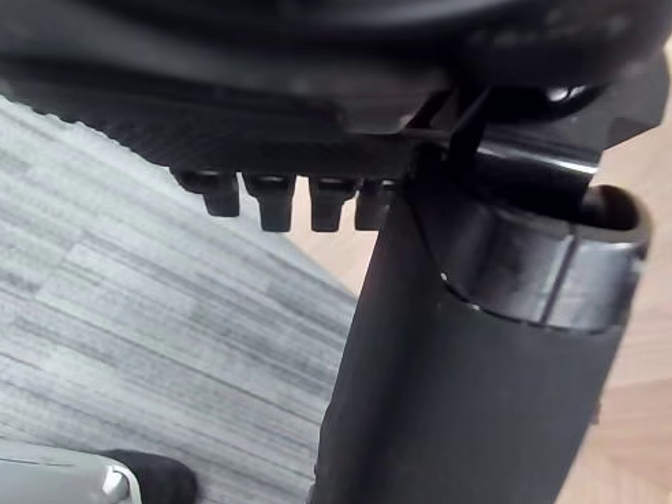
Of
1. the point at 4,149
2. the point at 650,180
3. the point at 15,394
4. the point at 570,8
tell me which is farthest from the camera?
the point at 4,149

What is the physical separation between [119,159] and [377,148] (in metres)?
0.588

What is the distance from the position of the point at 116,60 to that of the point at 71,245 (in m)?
0.553

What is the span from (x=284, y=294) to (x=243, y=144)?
520 millimetres

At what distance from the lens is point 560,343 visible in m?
0.040

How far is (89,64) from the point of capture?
4.4 cm

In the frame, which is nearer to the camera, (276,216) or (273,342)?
(276,216)

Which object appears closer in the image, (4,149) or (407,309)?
(407,309)

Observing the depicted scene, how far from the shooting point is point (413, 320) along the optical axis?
4.3cm

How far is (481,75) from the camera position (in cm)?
4.5

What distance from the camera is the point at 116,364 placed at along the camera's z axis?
46.7 cm

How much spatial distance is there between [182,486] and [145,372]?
0.137 metres

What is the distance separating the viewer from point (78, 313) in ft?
1.556

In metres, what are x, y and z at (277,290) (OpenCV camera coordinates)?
(-0.086, 0.057, 0.590)

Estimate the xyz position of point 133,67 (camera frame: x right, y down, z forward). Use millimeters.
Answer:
(-21, -19, 44)

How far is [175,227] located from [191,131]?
538 millimetres

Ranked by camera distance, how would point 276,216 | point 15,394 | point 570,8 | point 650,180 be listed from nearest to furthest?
point 570,8 < point 276,216 < point 650,180 < point 15,394

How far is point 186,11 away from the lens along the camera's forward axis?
0.127ft

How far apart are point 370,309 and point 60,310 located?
531 millimetres

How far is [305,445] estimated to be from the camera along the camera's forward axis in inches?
20.09

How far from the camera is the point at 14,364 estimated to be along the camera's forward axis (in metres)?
0.429

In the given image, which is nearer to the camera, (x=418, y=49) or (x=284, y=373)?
(x=418, y=49)

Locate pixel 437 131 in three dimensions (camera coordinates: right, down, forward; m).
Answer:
(0.015, -0.017, 0.062)
